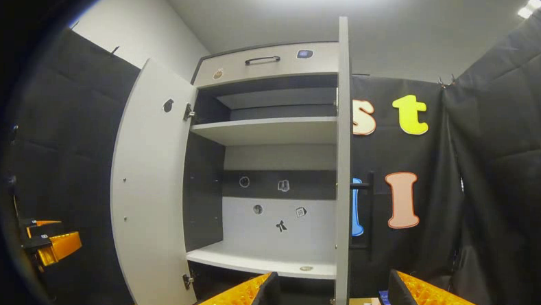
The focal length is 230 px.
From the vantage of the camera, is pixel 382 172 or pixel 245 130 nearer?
pixel 245 130

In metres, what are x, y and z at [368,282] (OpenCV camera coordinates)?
(0.462, 0.753, 0.859)

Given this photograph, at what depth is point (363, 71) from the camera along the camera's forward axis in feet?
4.49

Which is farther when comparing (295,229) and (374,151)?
(374,151)

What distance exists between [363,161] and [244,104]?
0.68 meters

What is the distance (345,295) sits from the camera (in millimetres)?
222

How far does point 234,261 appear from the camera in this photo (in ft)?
1.94

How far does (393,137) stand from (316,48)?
2.488ft

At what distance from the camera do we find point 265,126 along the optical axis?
0.63 meters

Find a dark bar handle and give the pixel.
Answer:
(368, 209)

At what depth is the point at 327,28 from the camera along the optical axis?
5.666ft

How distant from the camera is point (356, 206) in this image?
3.283 ft

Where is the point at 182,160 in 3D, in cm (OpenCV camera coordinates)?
(-29.5, 1.9, 69.1)

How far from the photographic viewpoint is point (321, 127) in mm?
603

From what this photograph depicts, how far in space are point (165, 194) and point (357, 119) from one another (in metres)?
1.05

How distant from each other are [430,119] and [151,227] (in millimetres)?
1468

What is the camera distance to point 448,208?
826mm

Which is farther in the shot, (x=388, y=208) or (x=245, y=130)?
(x=388, y=208)
